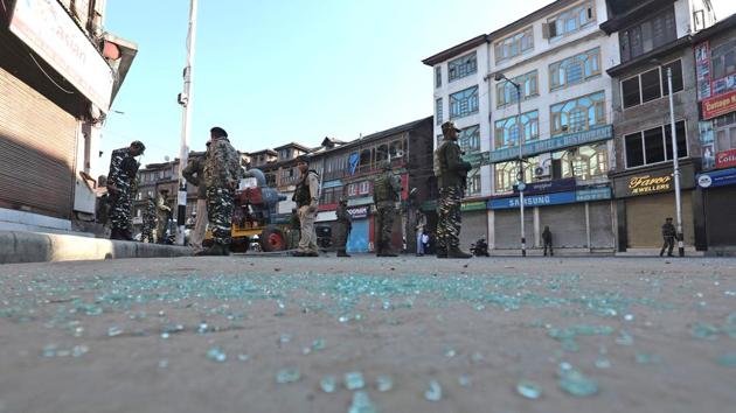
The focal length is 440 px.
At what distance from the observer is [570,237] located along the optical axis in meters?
20.7

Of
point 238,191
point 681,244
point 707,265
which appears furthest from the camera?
point 681,244

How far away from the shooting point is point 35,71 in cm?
731

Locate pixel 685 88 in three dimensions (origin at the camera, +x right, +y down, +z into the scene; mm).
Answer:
(12527, -4683, 17500)

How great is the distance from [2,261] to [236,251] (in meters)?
7.24

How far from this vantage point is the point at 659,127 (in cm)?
1817

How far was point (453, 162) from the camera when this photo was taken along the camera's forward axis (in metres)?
6.39

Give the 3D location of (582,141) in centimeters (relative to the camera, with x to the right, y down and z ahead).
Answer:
(996, -301, 2058)

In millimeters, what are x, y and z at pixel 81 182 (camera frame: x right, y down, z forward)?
(-5820, -486, 8992)

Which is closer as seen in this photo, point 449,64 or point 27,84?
point 27,84

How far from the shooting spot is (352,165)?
3328 cm

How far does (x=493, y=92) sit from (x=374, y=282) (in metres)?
24.9

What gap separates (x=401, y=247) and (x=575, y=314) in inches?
1051

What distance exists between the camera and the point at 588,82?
21.1 metres

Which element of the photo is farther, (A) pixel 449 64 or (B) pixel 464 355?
(A) pixel 449 64

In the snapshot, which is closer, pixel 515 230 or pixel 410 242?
pixel 515 230

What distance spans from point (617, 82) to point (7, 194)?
71.9 ft

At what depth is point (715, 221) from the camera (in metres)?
16.1

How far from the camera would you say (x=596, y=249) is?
19.7 meters

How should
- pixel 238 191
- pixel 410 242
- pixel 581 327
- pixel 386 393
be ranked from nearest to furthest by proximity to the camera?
pixel 386 393, pixel 581 327, pixel 238 191, pixel 410 242

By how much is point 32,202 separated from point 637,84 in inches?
853

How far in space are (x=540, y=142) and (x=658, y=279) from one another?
846 inches

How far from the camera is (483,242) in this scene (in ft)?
66.5
